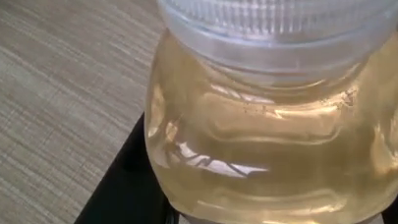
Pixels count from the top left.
what's the real distance the point at (41, 155) to the point at (33, 102)
Measure in cm. Round it. 4cm
what's the real distance the point at (23, 118) to the point at (80, 128)
Measure in cm. Round it. 4cm
what's the real distance the point at (36, 170) to the point at (22, 63)
Measure in cm. Round it. 8cm
Along the viewing direction, how far away is the point at (22, 63)? Measure in cm. Round it. 25cm
distance camera the point at (2, 216)
Measure in cm. Round it. 22cm
